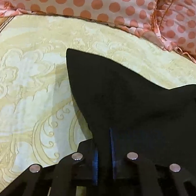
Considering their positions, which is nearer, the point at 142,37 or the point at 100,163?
the point at 100,163

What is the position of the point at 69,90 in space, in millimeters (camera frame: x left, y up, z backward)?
(36, 10, -174)

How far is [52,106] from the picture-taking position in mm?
154

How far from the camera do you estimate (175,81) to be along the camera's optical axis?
268 mm

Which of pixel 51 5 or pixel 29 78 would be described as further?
pixel 51 5

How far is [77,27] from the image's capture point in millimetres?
273

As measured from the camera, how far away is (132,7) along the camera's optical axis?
0.946ft

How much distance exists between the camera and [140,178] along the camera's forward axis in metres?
0.061

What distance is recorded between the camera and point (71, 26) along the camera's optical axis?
10.60 inches

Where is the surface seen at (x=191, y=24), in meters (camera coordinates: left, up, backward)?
(-0.294, 0.235, -0.318)

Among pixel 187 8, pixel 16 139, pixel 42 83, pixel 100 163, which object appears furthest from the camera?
pixel 187 8

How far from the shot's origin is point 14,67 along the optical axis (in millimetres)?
168

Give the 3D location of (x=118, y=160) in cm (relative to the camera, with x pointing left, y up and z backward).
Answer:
(-1.3, -4.0, -8.1)

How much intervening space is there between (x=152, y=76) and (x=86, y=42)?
5.57 inches

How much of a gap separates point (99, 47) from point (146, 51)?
0.124 meters

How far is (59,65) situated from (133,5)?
0.255m

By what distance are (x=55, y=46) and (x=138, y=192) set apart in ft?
0.751

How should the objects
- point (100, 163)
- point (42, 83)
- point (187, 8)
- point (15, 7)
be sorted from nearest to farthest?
1. point (100, 163)
2. point (42, 83)
3. point (15, 7)
4. point (187, 8)

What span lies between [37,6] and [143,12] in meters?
0.273

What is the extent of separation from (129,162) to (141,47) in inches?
11.44

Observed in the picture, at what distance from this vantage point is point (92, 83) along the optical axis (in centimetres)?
13.2

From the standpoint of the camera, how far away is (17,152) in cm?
11.3

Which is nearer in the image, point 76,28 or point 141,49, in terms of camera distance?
point 76,28
